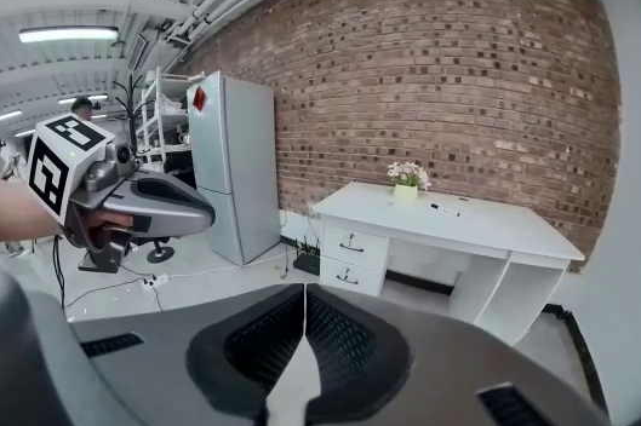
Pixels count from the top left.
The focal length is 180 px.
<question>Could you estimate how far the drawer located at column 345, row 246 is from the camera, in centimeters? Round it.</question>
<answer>About 88 centimeters from the camera.</answer>
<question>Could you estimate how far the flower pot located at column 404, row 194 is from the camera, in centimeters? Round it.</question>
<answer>About 93 centimeters from the camera.</answer>
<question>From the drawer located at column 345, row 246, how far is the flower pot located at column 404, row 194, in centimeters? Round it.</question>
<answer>I'd say 43 centimeters.</answer>
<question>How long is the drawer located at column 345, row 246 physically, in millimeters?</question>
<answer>It comes to about 313 millimeters.</answer>
